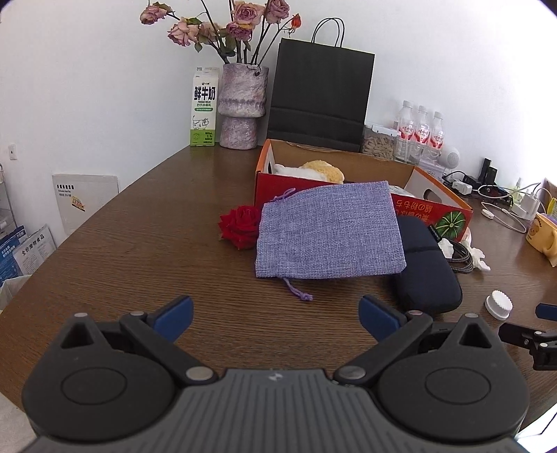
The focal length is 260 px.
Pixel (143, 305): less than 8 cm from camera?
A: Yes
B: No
B
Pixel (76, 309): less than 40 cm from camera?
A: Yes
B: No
A
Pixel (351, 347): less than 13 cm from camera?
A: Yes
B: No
B
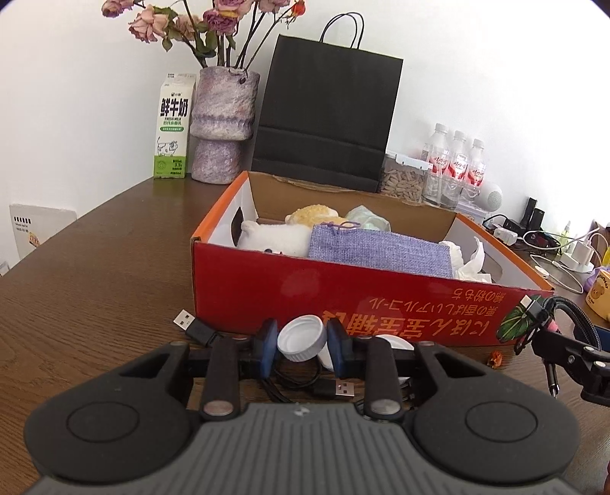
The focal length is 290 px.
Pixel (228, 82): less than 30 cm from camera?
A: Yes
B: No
B
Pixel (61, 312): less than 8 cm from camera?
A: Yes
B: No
B
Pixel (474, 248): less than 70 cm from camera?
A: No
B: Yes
B
